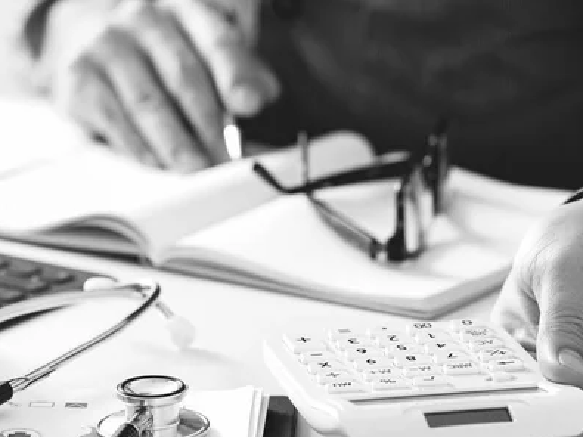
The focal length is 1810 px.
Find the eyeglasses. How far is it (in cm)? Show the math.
Position in the image: (406, 195)
Endpoints: (256, 173), (444, 194)
Span in pixels = sqrt((444 - 256)^2 + (194 - 173)^2) = 189 px
True span: about 11.0 cm
Depth = focal length * true span / span in pixels = 1810 * 11.0 / 189 = 105.3 cm
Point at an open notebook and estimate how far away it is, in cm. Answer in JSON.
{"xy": [256, 226], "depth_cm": 98.3}
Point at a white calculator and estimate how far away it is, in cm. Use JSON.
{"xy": [424, 387], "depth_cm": 72.8}
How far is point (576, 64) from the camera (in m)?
1.172
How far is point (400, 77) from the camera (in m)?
1.205
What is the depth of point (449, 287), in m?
0.913
